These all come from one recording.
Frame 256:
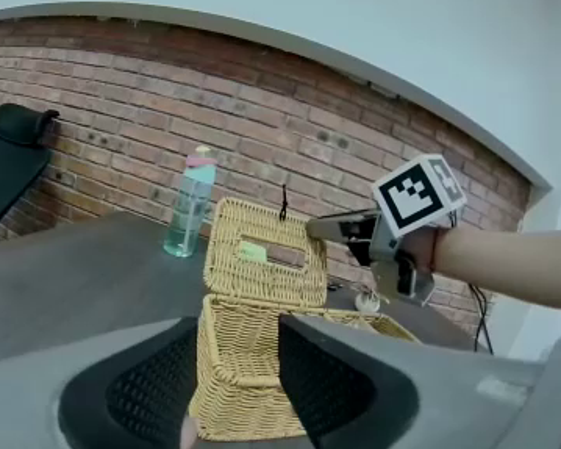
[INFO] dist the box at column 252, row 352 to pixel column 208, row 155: 431 millimetres.
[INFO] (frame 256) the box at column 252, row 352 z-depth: 309 millimetres.
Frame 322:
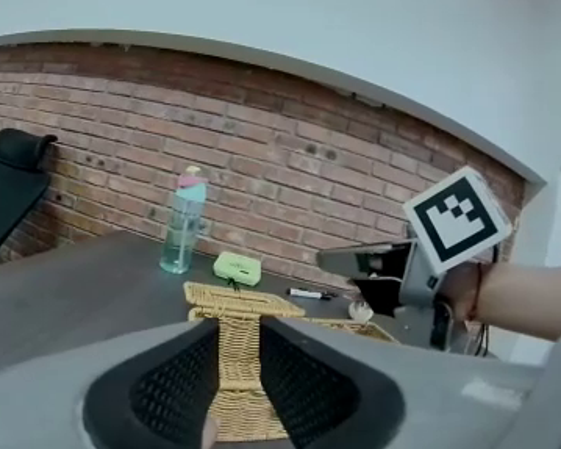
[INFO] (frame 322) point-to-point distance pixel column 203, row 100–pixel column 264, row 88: 221 millimetres.
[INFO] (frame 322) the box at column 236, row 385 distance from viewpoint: 186 millimetres.
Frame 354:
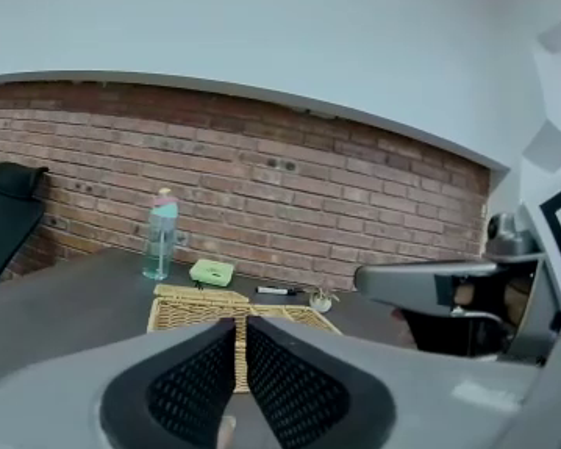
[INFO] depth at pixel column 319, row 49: 744 millimetres.
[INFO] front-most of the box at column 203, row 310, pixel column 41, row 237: The box at column 203, row 310.
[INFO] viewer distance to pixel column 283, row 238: 924 millimetres.
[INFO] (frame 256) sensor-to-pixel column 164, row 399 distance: 79 millimetres.
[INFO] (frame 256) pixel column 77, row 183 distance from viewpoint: 679 millimetres.
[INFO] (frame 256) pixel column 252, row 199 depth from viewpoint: 770 millimetres.
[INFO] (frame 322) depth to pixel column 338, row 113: 786 millimetres.
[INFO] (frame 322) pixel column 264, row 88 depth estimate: 745 millimetres.
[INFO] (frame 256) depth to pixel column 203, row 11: 516 millimetres.
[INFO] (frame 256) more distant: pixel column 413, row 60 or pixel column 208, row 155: Pixel column 413, row 60.
